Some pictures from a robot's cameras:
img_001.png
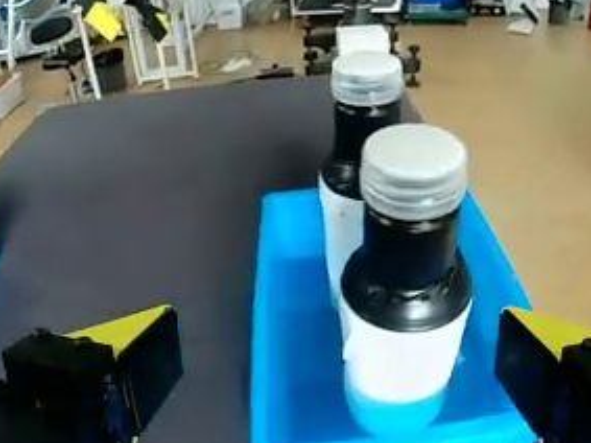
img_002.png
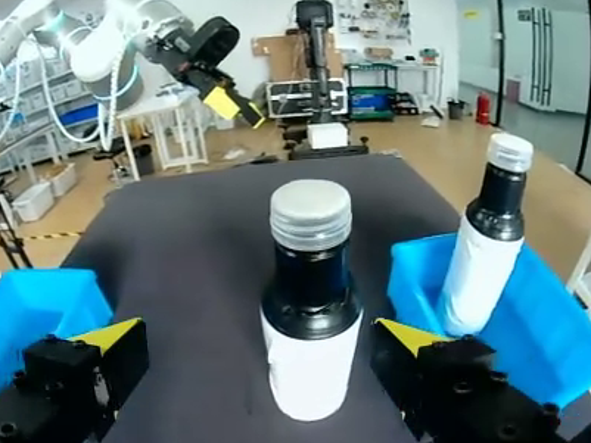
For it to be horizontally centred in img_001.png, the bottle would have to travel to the left.
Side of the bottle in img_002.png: right.
